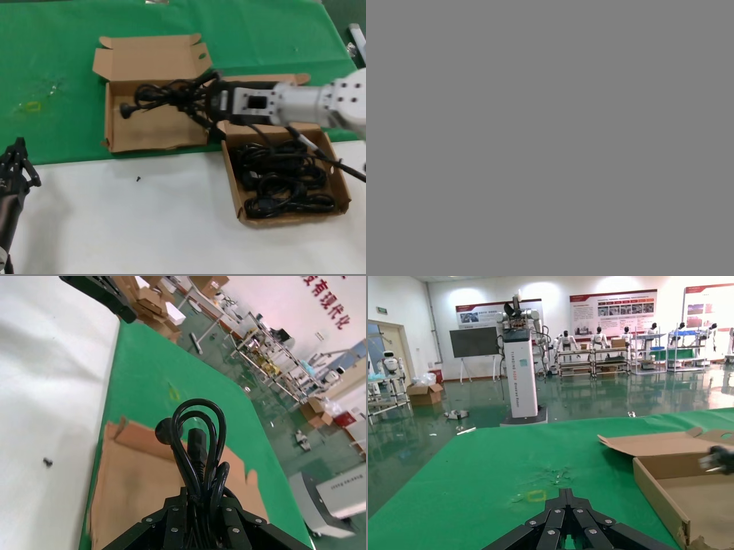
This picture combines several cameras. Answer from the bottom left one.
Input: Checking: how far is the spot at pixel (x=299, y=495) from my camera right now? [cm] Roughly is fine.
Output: approx. 204 centimeters
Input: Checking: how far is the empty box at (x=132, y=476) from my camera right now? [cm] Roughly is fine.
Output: approx. 35 centimeters
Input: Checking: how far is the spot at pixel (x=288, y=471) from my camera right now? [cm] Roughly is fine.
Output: approx. 279 centimeters
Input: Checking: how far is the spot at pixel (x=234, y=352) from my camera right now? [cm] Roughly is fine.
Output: approx. 458 centimeters
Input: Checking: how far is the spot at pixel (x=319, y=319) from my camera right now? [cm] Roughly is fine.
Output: approx. 497 centimeters
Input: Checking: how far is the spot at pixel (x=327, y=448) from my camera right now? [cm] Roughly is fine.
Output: approx. 442 centimeters
